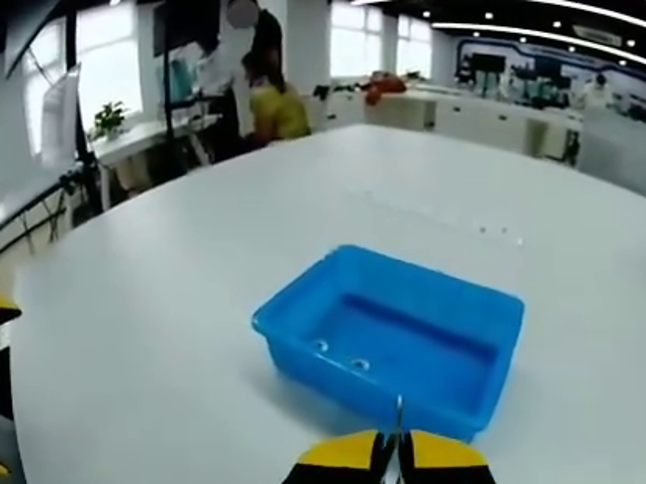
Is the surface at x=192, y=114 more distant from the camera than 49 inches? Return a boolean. True
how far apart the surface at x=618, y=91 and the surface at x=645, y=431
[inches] About 216.4 inches
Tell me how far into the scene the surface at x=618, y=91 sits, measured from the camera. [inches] About 117.8 inches
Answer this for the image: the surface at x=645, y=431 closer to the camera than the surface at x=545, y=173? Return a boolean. True
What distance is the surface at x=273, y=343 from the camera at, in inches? About 8.8 inches
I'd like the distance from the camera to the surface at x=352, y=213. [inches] About 18.9 inches
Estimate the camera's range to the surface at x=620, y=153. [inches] About 37.8 inches
